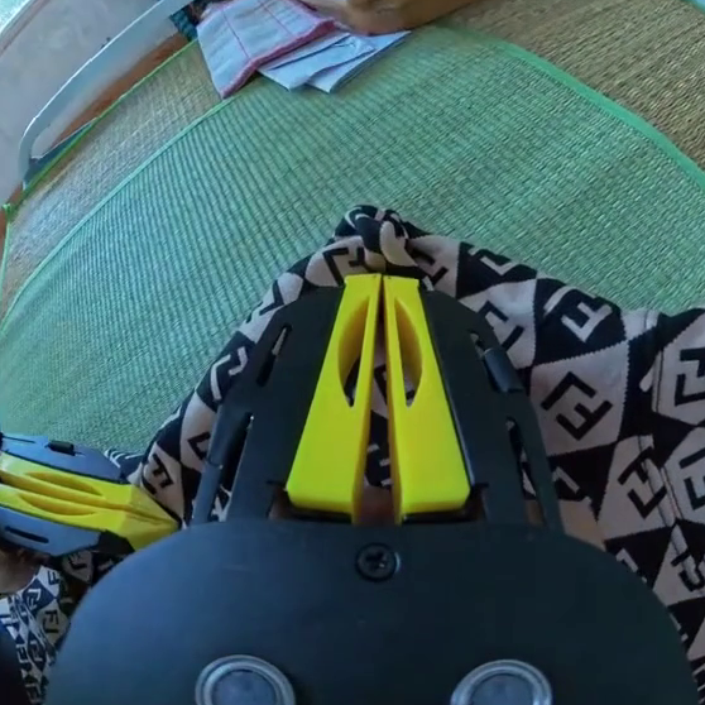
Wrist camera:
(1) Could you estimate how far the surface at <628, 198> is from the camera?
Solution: Its depth is about 0.193 m.
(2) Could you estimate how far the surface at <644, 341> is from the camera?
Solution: Its depth is about 0.139 m.
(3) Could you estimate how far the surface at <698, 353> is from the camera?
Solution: Its depth is about 0.123 m.
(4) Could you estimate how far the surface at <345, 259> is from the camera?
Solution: Its depth is about 0.217 m.
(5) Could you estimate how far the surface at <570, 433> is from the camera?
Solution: Its depth is about 0.167 m.
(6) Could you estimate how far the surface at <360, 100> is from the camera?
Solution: Its depth is about 0.306 m.
